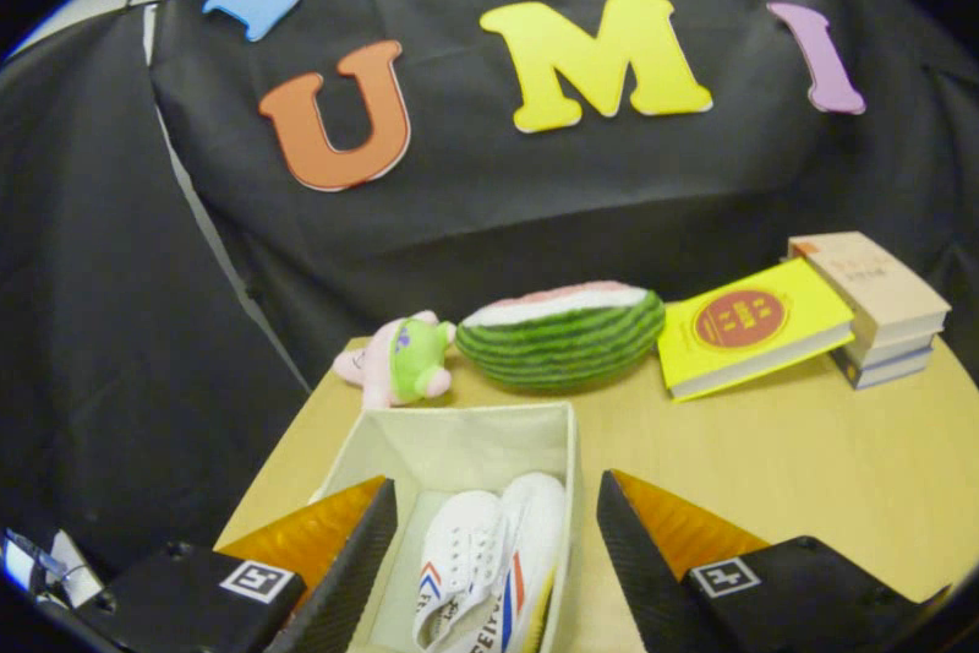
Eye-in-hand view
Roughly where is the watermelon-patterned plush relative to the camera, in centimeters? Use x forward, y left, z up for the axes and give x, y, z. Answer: (49.0, -7.1, -2.3)
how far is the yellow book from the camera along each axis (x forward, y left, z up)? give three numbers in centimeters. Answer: (43.4, -37.7, 1.0)
